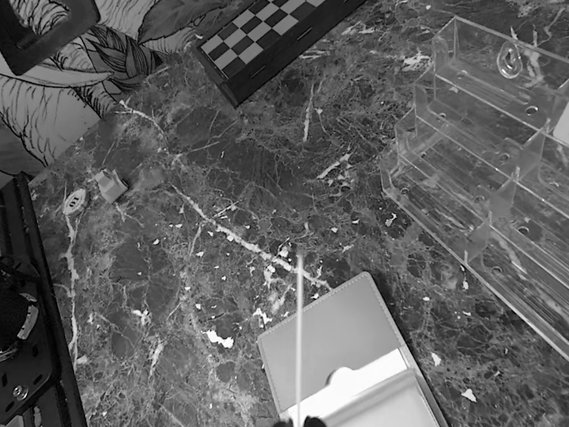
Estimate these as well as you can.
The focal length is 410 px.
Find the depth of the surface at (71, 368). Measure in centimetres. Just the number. 42.9
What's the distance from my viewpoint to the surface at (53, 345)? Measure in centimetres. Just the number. 45.2
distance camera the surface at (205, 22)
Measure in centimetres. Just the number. 74.8
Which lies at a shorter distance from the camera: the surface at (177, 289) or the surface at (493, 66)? surface at (493, 66)
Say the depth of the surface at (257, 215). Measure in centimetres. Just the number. 42.3
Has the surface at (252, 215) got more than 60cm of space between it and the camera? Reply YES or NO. NO
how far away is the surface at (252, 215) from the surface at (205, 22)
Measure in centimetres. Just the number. 47.0
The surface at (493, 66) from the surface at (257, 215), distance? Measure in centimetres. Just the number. 24.3
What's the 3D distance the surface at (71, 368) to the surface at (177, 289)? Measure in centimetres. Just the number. 13.3
